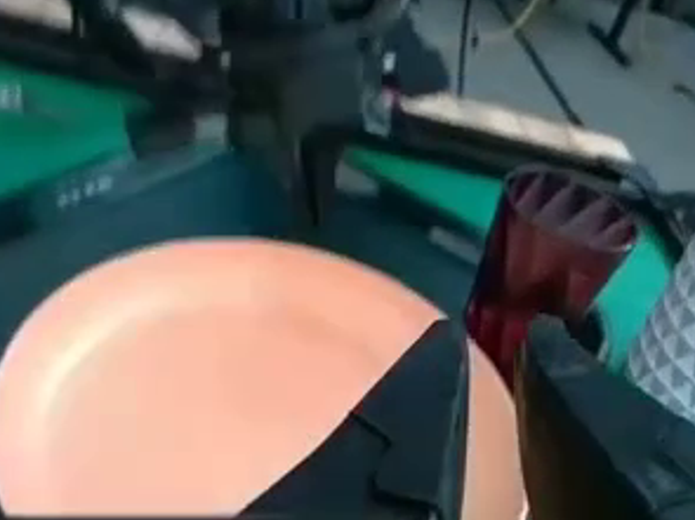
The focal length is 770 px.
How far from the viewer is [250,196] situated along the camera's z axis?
1.881 feet

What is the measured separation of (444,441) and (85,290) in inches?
13.94

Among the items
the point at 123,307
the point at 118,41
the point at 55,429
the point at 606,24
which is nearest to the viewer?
the point at 55,429

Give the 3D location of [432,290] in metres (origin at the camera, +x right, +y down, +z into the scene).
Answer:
(0.061, 0.021, 0.539)

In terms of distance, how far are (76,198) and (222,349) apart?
162 mm

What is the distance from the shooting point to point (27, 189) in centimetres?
48.2

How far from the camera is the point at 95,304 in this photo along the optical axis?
401 mm

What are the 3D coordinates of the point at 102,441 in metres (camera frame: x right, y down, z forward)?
(-0.109, 0.082, 0.365)

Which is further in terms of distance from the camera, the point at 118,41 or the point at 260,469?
the point at 118,41

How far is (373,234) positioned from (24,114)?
10.50 inches

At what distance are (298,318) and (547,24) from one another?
4.11 m

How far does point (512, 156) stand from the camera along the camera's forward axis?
0.73 meters

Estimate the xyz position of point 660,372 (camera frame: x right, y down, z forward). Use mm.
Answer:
(197, 71, 468)

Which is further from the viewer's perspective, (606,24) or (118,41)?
(606,24)

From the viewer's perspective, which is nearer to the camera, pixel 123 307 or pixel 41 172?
pixel 123 307

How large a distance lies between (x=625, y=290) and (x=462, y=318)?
16.7 cm

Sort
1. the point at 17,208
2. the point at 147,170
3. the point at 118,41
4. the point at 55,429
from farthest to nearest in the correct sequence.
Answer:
the point at 118,41, the point at 147,170, the point at 17,208, the point at 55,429

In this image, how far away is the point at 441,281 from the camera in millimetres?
549

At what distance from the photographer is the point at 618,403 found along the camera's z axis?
76 millimetres

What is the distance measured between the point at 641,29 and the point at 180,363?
476.5 centimetres

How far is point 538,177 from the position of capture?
0.48m

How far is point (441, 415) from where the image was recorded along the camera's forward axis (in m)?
0.08

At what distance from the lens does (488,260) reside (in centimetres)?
47.6
